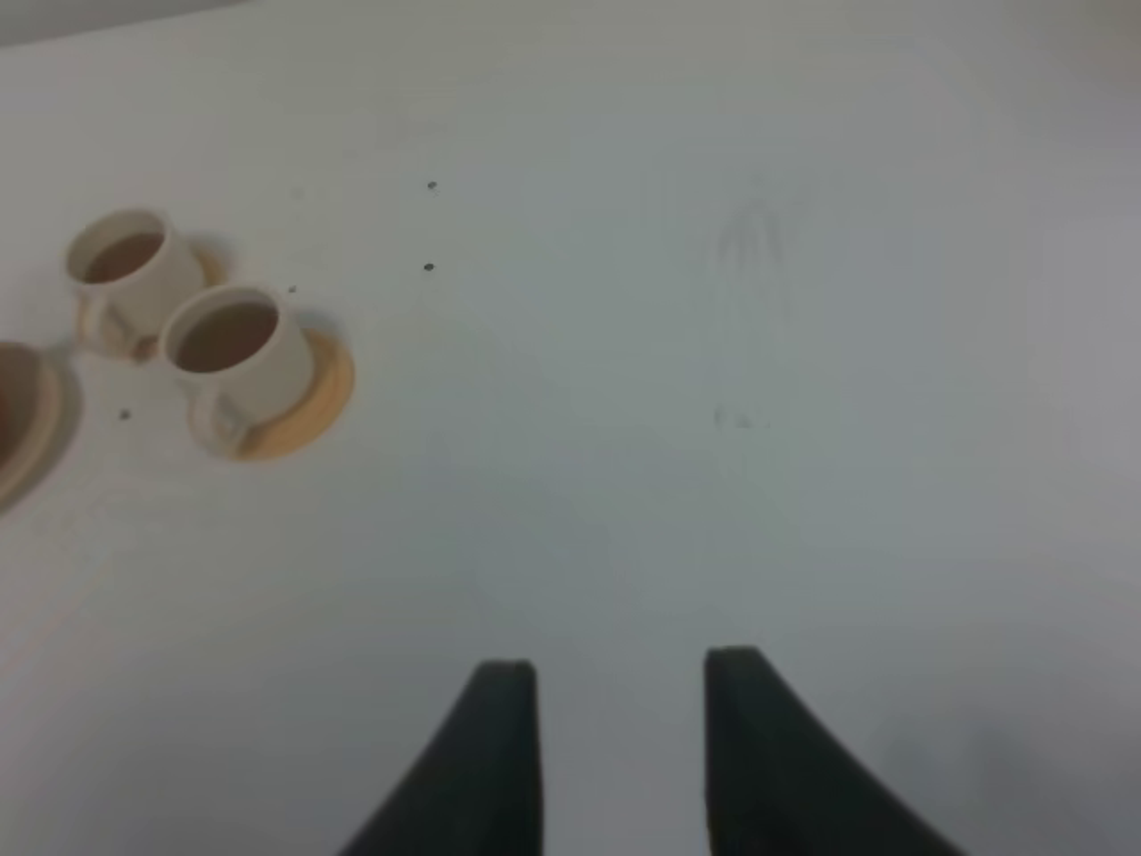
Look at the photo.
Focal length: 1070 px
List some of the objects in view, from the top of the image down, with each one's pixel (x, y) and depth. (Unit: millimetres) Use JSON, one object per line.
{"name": "round wooden coaster", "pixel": [214, 271], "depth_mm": 559}
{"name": "white mug", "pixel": [131, 309], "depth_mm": 505}
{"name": "white mug", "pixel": [238, 378], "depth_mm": 446}
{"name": "round wooden coaster", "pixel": [328, 395], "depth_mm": 488}

